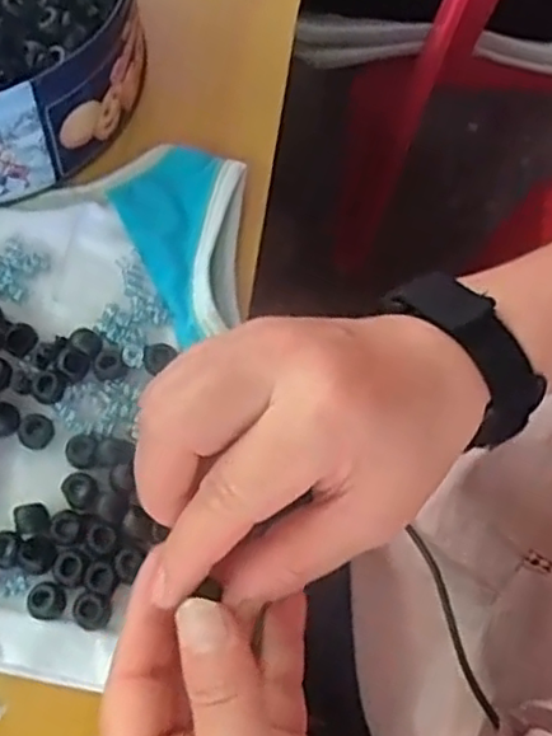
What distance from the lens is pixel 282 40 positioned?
1.441 feet

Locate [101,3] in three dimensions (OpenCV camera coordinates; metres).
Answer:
(-0.090, -0.188, 0.393)

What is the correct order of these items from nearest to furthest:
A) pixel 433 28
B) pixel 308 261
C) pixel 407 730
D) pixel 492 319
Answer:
pixel 492 319, pixel 407 730, pixel 433 28, pixel 308 261

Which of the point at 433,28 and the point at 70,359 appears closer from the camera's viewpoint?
the point at 70,359

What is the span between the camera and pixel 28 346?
350 millimetres

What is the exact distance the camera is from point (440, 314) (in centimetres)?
29.4

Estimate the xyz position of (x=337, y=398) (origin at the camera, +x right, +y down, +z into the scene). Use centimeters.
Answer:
(1.8, 0.9, 23.8)

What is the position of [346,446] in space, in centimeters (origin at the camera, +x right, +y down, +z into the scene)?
(2.1, 2.4, 24.3)

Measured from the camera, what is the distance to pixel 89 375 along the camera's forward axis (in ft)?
1.148

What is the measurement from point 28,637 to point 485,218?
0.801 m

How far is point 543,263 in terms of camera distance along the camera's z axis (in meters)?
0.331

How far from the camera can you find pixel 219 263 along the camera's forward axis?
0.372 metres

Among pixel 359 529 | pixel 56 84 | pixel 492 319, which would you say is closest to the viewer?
pixel 359 529

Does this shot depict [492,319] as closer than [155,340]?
Yes

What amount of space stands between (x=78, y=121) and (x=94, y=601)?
0.722 ft

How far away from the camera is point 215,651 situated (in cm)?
24.3

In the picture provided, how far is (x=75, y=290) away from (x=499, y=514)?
0.764ft

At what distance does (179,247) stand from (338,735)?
0.291m

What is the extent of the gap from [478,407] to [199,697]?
0.455ft

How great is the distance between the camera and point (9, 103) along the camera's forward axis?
32.6 centimetres

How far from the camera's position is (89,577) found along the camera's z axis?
31.7 cm

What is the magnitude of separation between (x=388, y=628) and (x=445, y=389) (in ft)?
0.669

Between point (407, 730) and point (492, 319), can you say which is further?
point (407, 730)
